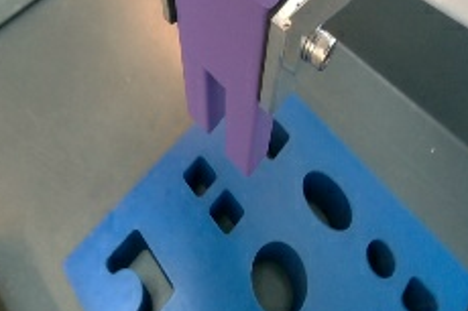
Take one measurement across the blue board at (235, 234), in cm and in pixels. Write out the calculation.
Real span: about 27.3 cm
Edges: (90, 234), (430, 234)
Span in pixels = 430 - 90 = 340 px
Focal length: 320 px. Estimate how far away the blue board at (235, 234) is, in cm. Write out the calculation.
Depth = focal length * real span / span in pixels = 320 * 27.3 / 340 = 25.7 cm
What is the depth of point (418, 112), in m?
0.359
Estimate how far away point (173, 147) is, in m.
0.285
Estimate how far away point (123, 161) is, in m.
0.333
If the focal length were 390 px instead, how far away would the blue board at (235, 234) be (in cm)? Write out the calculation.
Depth = focal length * real span / span in pixels = 390 * 27.3 / 340 = 31.3 cm
